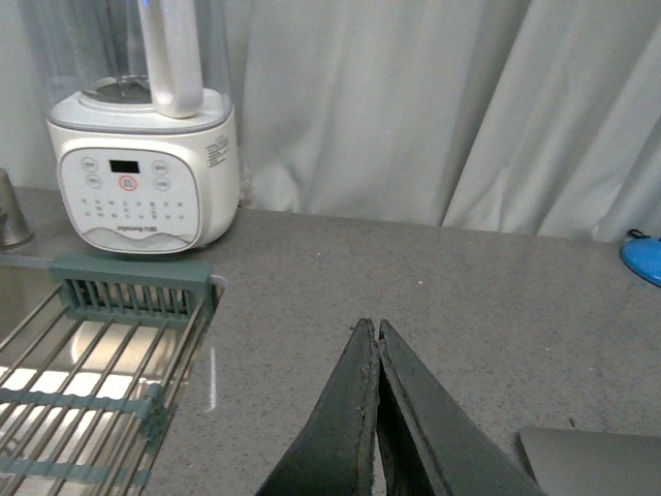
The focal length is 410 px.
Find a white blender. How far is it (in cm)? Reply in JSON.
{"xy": [140, 109], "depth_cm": 46.3}
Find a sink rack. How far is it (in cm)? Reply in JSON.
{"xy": [60, 351], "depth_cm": 47.6}
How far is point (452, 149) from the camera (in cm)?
60.9
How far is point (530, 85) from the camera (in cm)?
55.4
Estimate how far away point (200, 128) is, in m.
0.46
